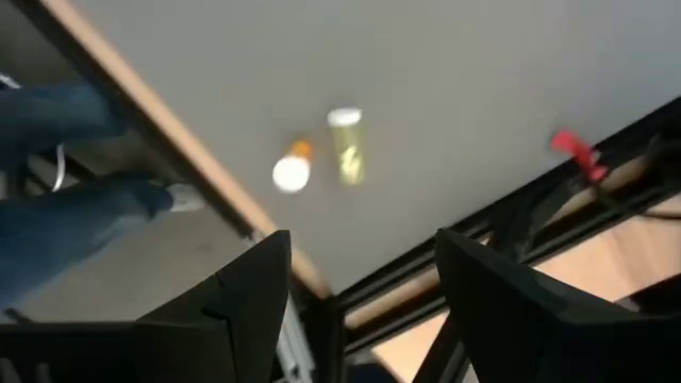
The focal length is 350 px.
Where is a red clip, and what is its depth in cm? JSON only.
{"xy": [566, 143], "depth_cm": 29.1}
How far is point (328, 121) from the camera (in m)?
0.298
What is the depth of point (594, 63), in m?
0.267
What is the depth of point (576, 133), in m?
0.289
